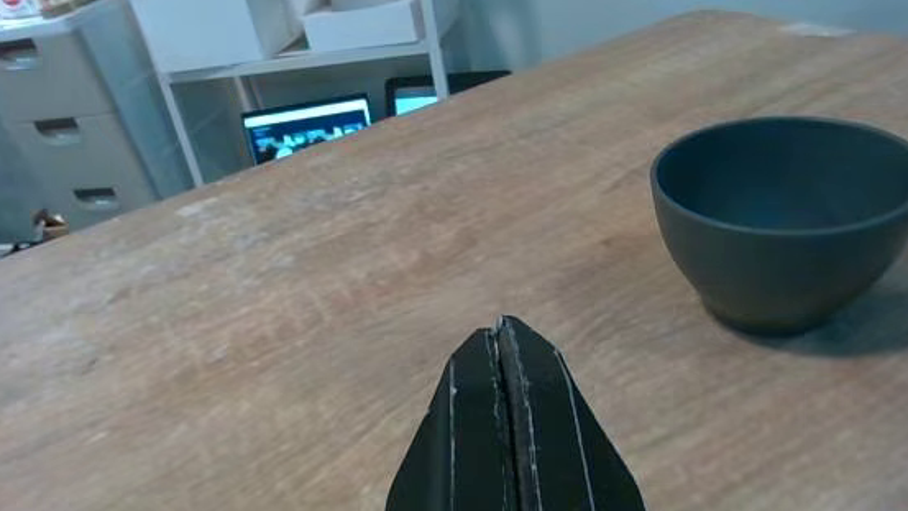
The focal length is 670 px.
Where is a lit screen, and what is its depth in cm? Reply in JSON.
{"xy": [306, 125], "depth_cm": 138.0}
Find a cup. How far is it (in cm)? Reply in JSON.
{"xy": [792, 214], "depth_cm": 28.9}
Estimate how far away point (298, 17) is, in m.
1.167
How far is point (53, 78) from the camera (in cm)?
113.1
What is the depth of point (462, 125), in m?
0.516
